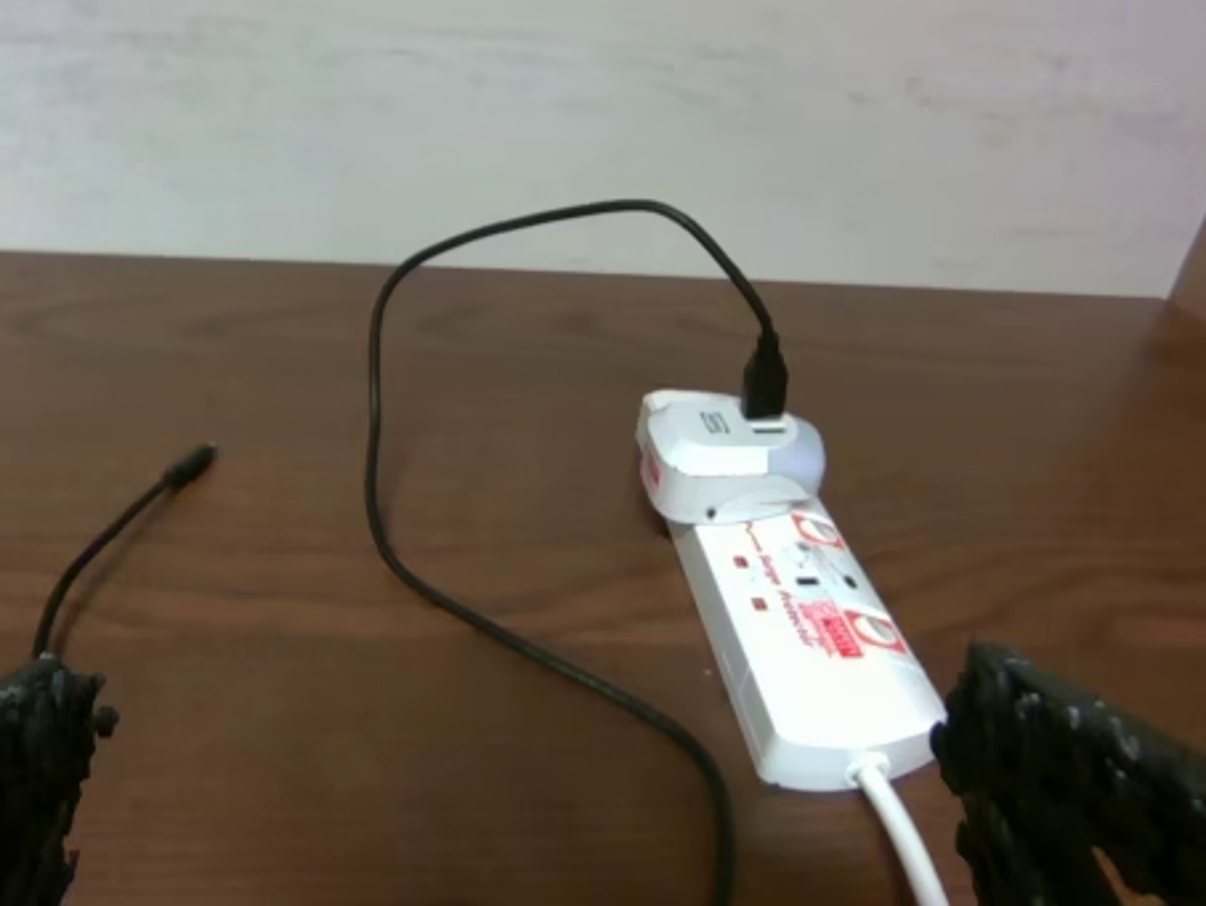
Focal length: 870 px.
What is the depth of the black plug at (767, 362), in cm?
35.8
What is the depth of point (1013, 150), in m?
0.58
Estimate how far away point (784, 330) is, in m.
0.55
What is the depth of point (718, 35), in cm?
53.6
